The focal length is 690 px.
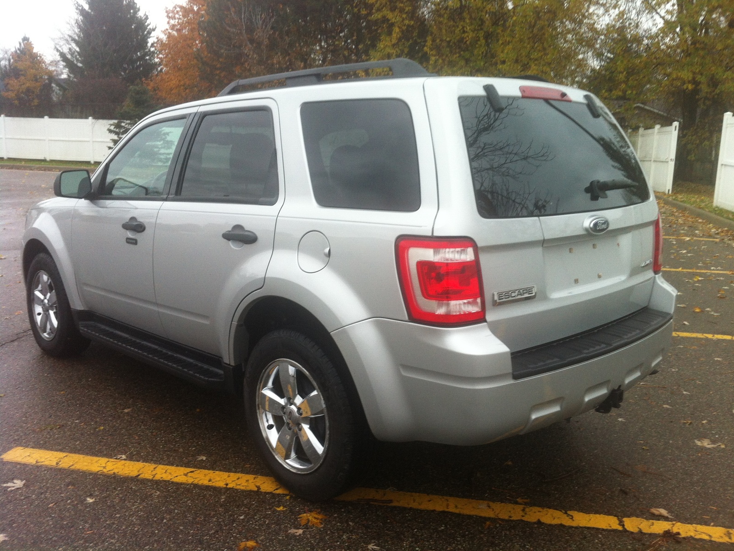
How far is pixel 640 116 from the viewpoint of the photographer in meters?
29.0

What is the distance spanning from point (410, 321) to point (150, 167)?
7.85 ft

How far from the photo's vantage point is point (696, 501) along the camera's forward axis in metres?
3.25

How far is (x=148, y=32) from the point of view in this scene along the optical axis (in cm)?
5075

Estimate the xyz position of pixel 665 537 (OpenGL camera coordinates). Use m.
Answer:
(1.29, -1.13, -2.96)

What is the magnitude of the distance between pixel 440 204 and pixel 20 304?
19.1 feet

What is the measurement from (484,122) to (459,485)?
1792 mm

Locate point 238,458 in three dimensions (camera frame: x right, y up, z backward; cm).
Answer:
(-70, -100, -375)

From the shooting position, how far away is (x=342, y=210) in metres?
2.99

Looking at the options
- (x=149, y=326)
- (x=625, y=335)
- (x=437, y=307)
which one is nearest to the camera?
(x=437, y=307)

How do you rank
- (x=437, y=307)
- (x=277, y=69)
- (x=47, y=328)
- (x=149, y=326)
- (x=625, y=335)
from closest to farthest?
(x=437, y=307) → (x=625, y=335) → (x=149, y=326) → (x=47, y=328) → (x=277, y=69)

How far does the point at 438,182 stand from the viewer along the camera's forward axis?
8.80 feet

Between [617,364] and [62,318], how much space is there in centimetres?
392

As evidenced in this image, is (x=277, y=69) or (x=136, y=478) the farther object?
(x=277, y=69)

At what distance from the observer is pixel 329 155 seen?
10.3ft

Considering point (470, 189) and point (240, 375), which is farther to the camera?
point (240, 375)

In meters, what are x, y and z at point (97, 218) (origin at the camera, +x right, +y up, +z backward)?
(-1.77, 0.37, -4.52)

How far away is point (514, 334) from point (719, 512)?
138cm

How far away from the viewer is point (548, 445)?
3864 mm

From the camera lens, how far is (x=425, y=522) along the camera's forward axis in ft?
10.2

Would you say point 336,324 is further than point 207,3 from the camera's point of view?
No

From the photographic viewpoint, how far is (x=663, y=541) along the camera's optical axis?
294 cm

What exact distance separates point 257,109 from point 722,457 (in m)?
3.09
